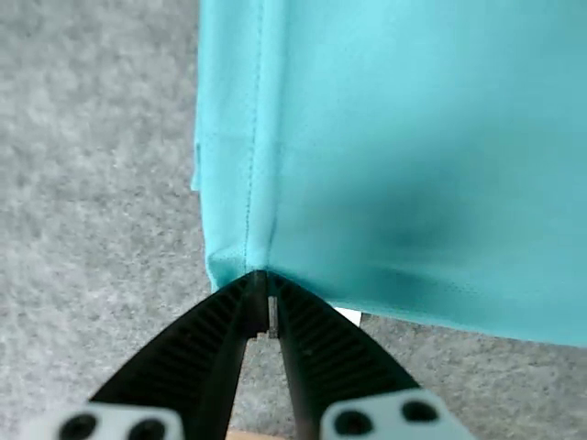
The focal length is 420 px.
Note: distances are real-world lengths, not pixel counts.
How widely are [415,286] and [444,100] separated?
0.060 metres

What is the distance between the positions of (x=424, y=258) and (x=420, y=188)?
0.025m

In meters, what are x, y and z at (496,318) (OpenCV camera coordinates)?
(0.074, 0.035, 0.143)

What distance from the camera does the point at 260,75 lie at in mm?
108

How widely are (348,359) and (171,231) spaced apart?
0.227ft

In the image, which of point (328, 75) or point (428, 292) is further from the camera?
point (428, 292)

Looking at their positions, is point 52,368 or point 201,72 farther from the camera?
point 52,368

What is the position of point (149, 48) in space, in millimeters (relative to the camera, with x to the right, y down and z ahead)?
(-33, -43, 106)

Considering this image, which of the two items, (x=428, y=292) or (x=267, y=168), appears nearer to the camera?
(x=267, y=168)

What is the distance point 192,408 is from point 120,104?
0.079m

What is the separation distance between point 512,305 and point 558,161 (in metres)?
0.051

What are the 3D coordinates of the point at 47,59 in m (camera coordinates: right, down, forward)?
(-0.060, -0.040, 0.108)

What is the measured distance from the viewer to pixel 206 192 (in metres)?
0.124

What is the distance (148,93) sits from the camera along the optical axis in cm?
11.1

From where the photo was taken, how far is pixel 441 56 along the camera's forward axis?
0.105 metres

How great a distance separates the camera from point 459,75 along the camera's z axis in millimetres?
107

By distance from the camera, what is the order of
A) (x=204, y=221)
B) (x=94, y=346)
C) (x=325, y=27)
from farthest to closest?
(x=94, y=346) → (x=204, y=221) → (x=325, y=27)

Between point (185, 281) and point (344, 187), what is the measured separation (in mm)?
63

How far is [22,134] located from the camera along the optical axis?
0.118 meters

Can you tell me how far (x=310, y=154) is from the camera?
0.377ft

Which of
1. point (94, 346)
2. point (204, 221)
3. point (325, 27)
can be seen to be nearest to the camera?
point (325, 27)

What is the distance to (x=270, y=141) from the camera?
0.373 ft

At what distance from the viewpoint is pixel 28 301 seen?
147 millimetres
